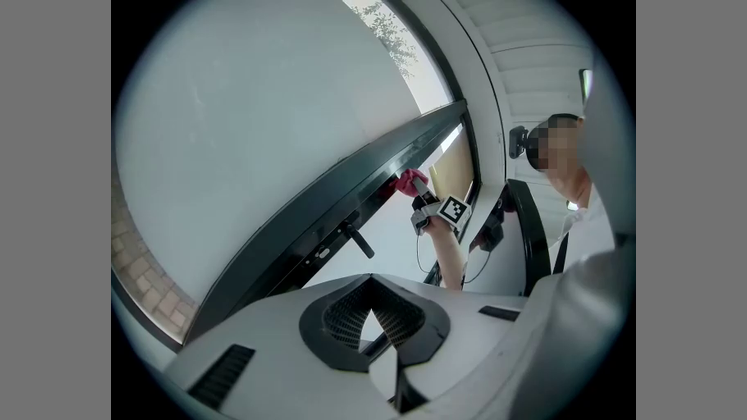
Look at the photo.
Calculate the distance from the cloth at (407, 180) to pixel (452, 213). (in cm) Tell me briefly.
It comes to 16.6 cm.
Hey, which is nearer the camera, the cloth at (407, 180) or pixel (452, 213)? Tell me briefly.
Pixel (452, 213) is closest.
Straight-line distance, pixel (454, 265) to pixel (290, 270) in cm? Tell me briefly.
That's roughly 41.3 cm.
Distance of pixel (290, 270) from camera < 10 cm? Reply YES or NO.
NO
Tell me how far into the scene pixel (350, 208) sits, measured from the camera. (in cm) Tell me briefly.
About 28.9 cm from the camera.
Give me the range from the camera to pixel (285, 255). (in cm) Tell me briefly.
It's 20.8 cm away.
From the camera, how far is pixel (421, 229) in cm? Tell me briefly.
Looks like 34.1 cm.
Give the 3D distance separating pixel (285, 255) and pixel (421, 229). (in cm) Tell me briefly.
It comes to 34.2 cm.
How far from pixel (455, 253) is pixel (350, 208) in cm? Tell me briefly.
I'd say 30.6 cm.
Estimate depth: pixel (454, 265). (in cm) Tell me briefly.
29.3 cm.
